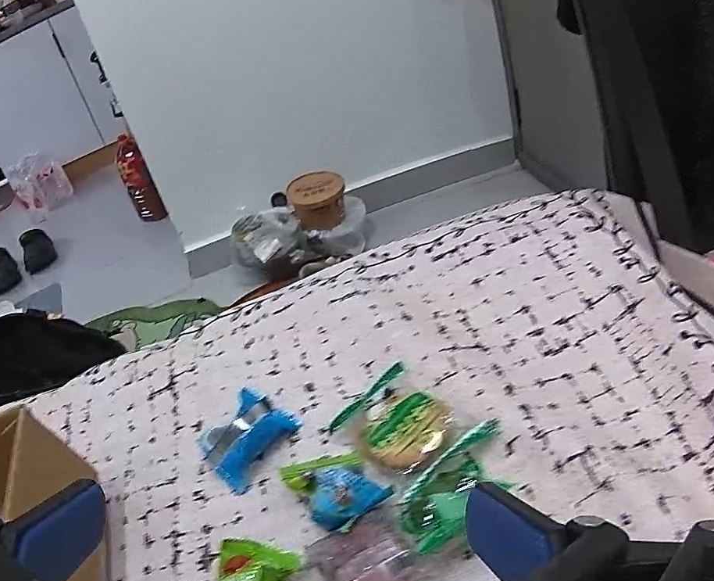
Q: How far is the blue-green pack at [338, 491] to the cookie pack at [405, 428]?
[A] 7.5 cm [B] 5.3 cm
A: B
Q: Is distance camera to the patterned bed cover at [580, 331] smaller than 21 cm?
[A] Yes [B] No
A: B
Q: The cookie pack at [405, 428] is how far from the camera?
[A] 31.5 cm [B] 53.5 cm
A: A
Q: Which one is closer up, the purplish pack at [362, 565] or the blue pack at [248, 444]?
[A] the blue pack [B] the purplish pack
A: B
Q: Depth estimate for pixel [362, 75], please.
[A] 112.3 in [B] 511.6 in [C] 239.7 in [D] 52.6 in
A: D
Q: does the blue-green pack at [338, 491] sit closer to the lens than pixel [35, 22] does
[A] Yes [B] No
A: A
